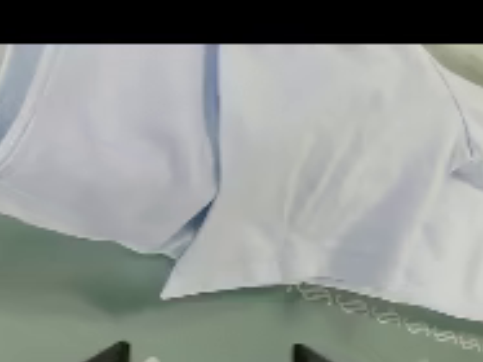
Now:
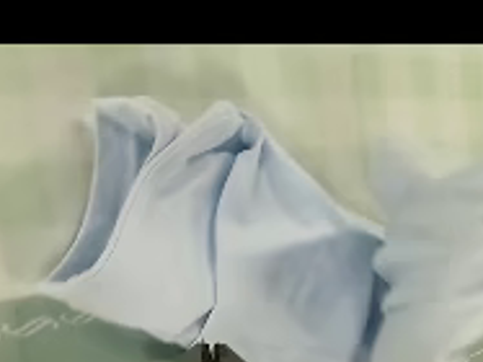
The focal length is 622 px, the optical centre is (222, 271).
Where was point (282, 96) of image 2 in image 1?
out of view
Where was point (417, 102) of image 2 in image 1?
out of view
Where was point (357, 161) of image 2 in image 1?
out of view
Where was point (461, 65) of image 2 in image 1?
out of view
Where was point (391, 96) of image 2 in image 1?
out of view
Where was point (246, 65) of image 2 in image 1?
out of view
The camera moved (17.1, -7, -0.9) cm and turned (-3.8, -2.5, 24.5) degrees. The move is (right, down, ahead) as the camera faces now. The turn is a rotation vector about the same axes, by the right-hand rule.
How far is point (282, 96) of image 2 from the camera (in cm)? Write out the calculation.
In image 1: out of view, so can't triangulate
Depth ≈ 47.4 cm
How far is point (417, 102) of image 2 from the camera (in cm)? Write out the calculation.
In image 1: out of view, so can't triangulate
Depth ≈ 56.6 cm
